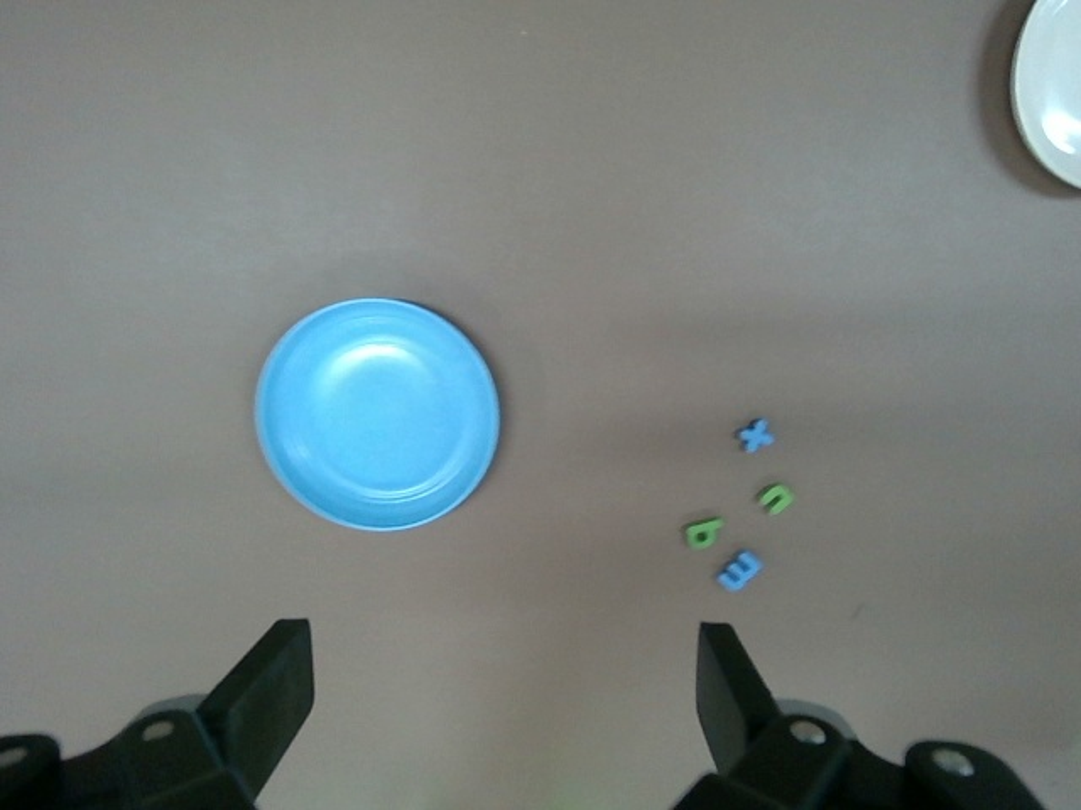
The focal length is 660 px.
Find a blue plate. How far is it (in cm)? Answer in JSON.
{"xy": [377, 404], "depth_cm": 56.6}
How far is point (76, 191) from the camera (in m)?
0.525
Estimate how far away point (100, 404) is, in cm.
56.0
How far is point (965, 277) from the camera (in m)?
0.571
